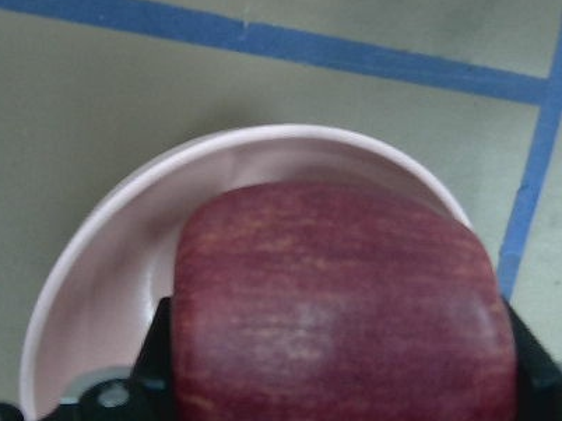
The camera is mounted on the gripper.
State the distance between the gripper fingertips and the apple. 4.1 centimetres
